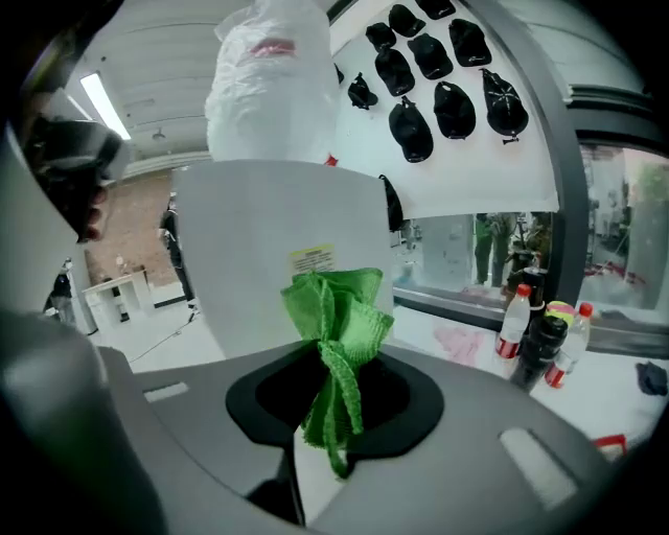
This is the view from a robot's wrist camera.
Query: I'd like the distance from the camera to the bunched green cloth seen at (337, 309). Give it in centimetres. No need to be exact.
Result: I'd say 10 centimetres.
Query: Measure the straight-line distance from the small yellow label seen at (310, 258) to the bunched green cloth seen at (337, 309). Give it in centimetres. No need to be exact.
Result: approx 8 centimetres
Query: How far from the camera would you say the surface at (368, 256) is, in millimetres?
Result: I'd say 225 millimetres.
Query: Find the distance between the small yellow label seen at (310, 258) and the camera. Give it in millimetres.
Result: 165 millimetres from the camera.
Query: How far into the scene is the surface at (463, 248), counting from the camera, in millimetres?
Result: Roughly 521 millimetres.
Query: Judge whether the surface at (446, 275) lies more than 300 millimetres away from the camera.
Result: yes
